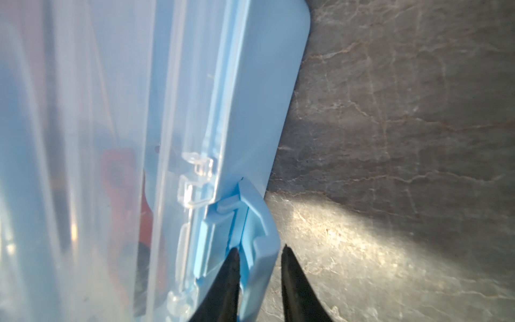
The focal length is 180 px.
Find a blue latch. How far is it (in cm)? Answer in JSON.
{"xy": [231, 229], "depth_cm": 9.5}
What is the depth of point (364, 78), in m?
0.100
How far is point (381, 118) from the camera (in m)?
0.098
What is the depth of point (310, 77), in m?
0.116
